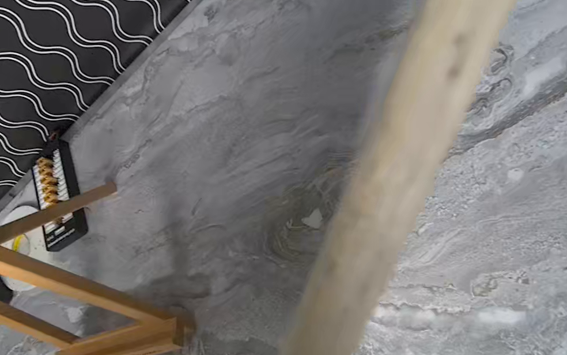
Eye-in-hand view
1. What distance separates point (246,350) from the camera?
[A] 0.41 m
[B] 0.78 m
[A]
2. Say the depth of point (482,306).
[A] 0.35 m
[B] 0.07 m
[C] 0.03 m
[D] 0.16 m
[A]
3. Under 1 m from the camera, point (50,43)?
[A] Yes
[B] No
[A]
